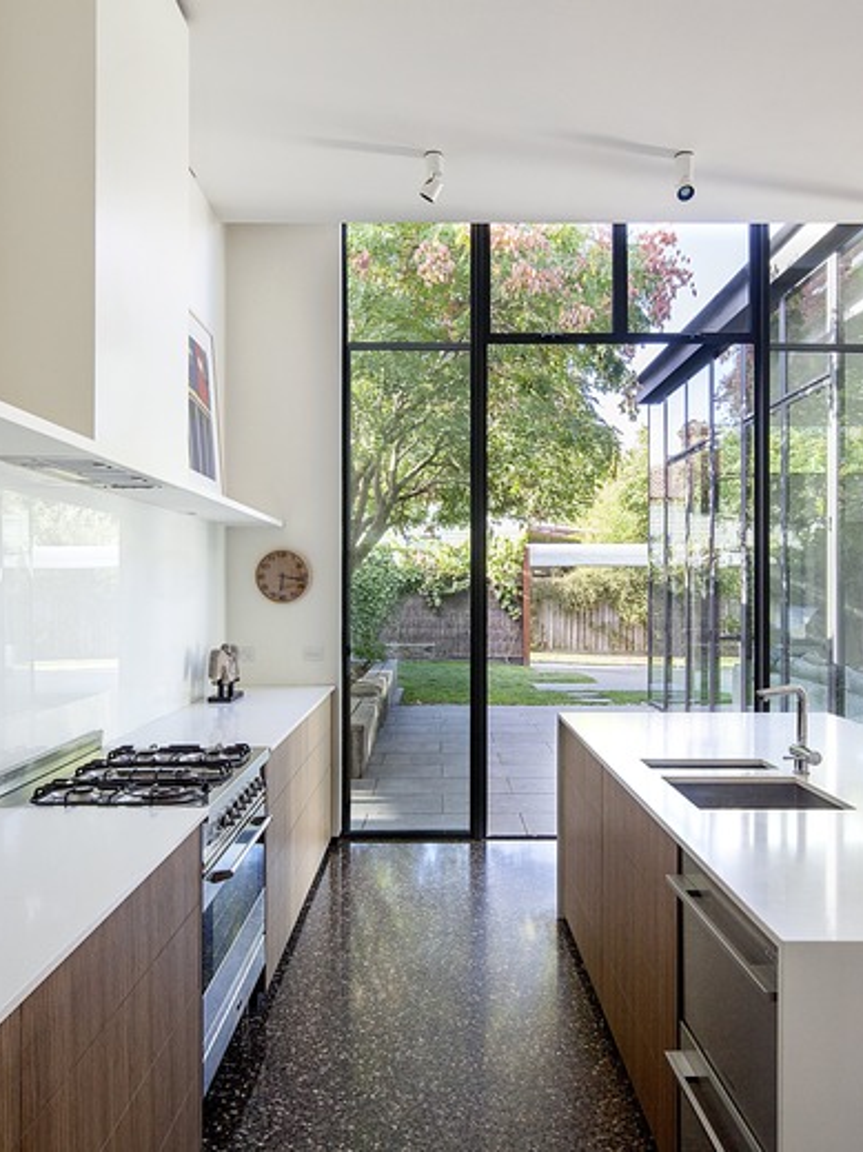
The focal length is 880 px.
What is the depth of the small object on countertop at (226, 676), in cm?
397.1
